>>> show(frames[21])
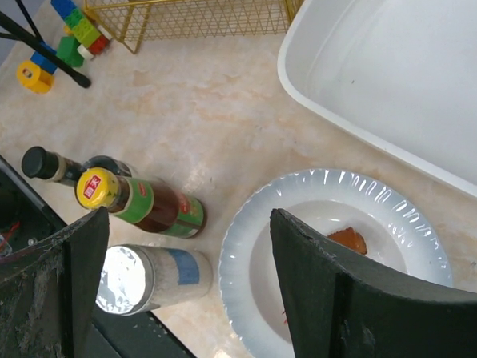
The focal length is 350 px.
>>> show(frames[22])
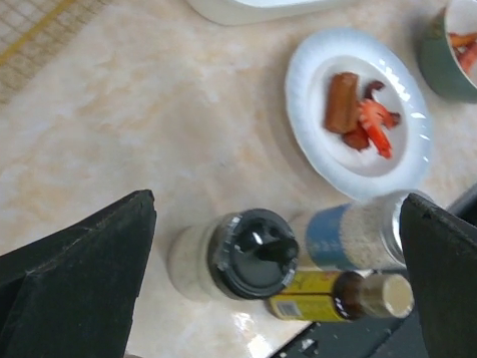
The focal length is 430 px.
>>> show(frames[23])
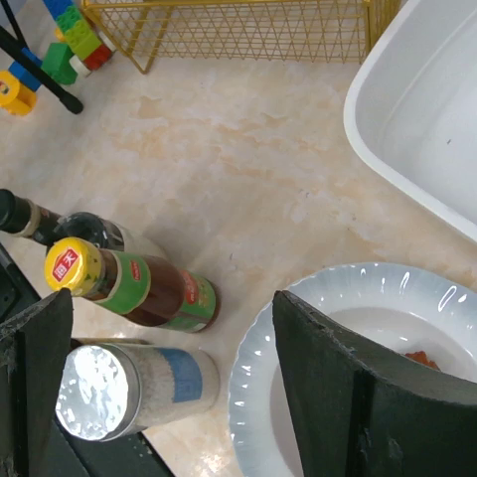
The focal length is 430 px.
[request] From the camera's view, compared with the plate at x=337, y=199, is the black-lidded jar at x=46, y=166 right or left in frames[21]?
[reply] Left.
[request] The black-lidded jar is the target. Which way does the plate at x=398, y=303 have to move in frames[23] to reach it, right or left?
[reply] Left.
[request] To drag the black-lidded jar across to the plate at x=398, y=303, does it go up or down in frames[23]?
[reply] Down.
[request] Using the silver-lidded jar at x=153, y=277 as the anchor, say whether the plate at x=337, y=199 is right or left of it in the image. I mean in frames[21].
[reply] Right.
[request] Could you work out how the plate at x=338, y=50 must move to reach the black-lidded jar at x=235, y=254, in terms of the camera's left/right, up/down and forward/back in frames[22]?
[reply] Left: 10.1cm, then down: 18.3cm, then back: 21.9cm.
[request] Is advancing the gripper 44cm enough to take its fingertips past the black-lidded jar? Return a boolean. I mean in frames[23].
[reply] True
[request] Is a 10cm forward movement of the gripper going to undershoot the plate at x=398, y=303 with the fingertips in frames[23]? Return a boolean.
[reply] False
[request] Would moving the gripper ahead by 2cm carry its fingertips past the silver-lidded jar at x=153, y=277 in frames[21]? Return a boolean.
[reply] False
